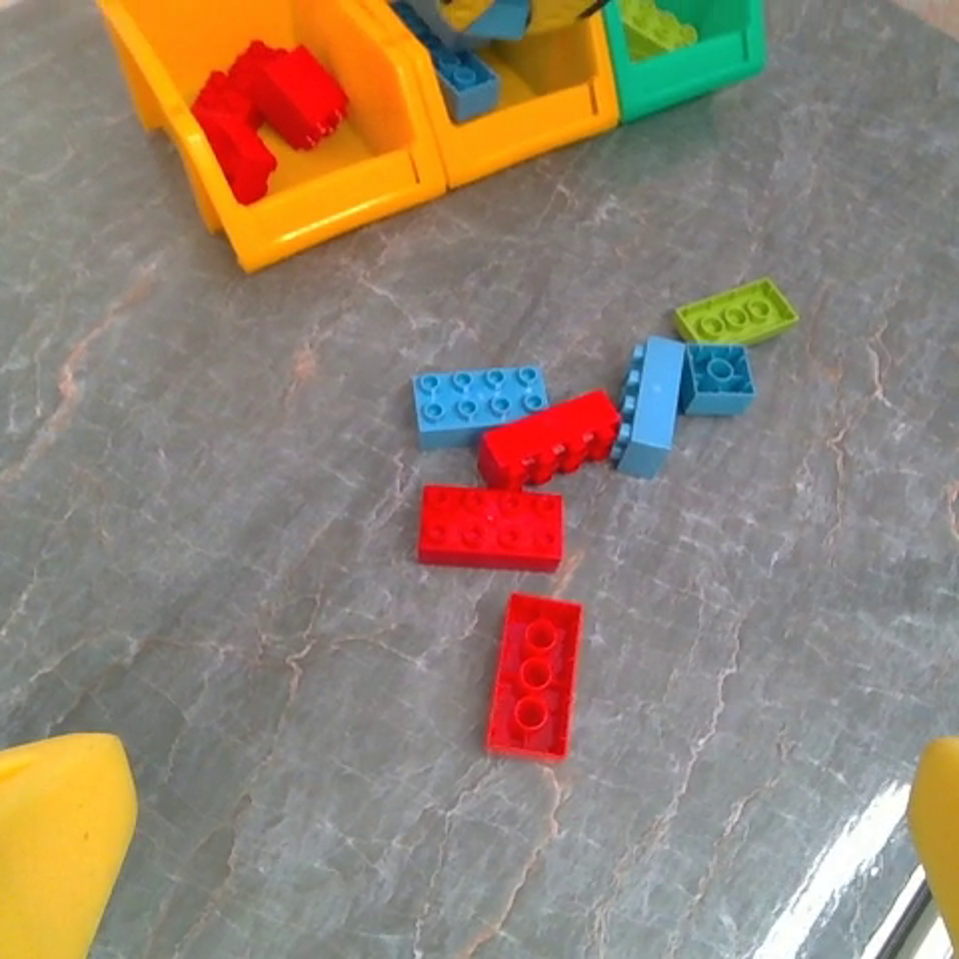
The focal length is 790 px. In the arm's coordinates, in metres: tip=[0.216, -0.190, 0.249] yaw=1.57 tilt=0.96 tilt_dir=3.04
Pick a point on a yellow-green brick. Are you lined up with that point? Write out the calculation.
Yellow-green brick: pixel (738, 312)
Going straight down, the gripper lands at: (438, 866)
Gap right in the picture ≈ 0.153 m
Gap up in the picture ≈ 0.275 m
Picture right, in the arm's axes = (cos(yaw), sin(yaw)) = (cos(1.57), sin(1.57)) = (0.001, 1.000)
Picture up, in the arm's axes = (-sin(yaw), cos(yaw)) = (-1.000, 0.001)
Move = gap right × picture right + gap up × picture up = 0.153 × (0.001, 1.000) + 0.275 × (-1.000, 0.001) = (-0.275, 0.153) m
Goal = tip + move = (0.216, -0.190) + (-0.275, 0.153) = (-0.059, -0.037) m
Length of the move = √((-0.275)² + 0.153²) = 0.315 m
Lined up (within 0.02 m)? 0.315 ≥ 0.02, so no
